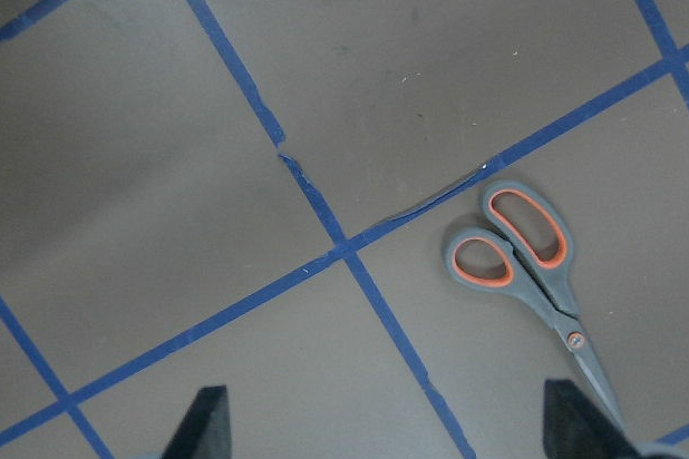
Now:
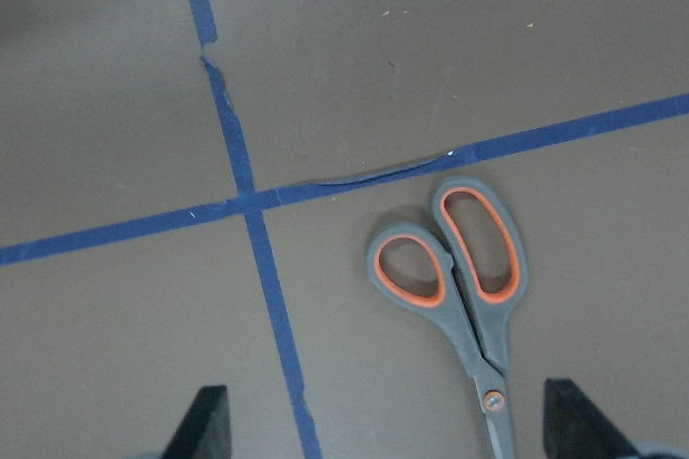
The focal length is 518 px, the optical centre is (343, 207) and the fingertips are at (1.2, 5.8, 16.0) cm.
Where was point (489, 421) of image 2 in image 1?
[577, 356]
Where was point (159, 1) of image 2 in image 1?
[235, 123]
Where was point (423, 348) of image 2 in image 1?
[509, 317]
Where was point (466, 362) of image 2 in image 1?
[545, 318]
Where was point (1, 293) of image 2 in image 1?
[182, 371]
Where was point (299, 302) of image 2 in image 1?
[404, 311]
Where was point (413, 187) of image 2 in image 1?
[463, 200]
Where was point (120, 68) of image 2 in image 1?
[221, 181]
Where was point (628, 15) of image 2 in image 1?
[587, 22]
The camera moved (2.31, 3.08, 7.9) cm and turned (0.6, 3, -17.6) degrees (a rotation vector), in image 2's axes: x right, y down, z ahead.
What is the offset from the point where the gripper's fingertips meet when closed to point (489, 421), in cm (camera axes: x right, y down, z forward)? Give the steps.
Same point in image 1: (577, 356)
Lens distortion: small
Corrected for the turn = (577, 356) rotated by (-0.6, -3, 17.6) degrees = (491, 418)
Disparity in y = 418 - 421 = -3 px, too small to triangulate
Depth ≈ 28.1 cm
Right of the camera = (x - centre x) × depth / focal length = (489 - 343) × 28.1 / 518 = 7.9 cm
Down from the camera = (y - centre y) × depth / focal length = (421 - 207) × 28.1 / 518 = 11.6 cm
Offset = (right, down, depth) - fingertips = (7.9, 11.6, 28.1) - (1.2, 5.8, 16.0) = (6.7, 5.8, 12.1) cm
Between the fingers? no
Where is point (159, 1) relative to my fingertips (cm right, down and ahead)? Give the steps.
Same point in image 1: (235, 123)
Lens distortion: small
Corrected for the turn = (235, 123) rotated by (-0.6, -3, 17.6) degrees = (237, 94)
Disparity in y = 94 - 1 = 93 px
Pixels from centre = 94 - 207 = -113 px
Depth = (focal length × move down - pixels from centre × move ahead) / disparity = (518 × 3.08 - (-113) × 7.9) / 93 = (1595.44 - (-892.7)) / 93 = 2488.14 / 93 = 26.8 cm
Right of the camera = (x - centre x) × depth / focal length = (159 - 343) × 26.8 / 518 = -9.5 cm
Down from the camera = (y - centre y) × depth / focal length = (1 - 207) × 26.8 / 518 = -10.7 cm
Offset = (right, down, depth) - fingertips = (-9.5, -10.7, 26.8) - (1.2, 5.8, 16.0) = (-10.7, -16.5, 10.8) cm
Between the fingers? no
